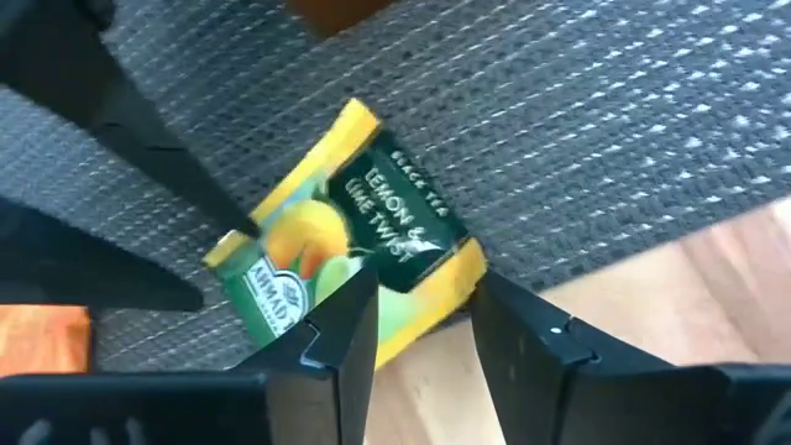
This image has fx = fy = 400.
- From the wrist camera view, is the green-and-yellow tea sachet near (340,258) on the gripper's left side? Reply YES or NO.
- YES
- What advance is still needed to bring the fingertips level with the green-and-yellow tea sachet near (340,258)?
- Approximately 0.013 metres
